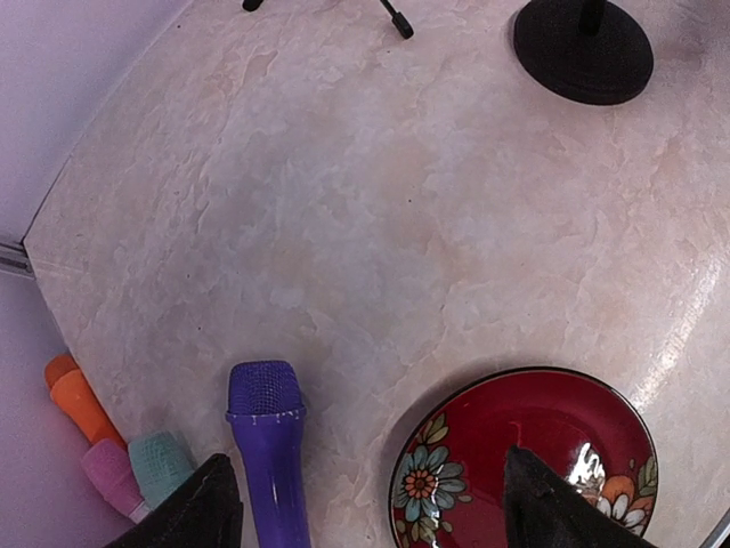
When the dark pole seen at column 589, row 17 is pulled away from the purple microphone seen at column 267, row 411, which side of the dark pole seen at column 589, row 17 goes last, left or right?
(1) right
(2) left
(2)
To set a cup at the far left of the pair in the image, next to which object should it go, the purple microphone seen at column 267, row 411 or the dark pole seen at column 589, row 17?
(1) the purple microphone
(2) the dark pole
(1)
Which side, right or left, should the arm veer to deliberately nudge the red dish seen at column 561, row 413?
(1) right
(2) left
(1)
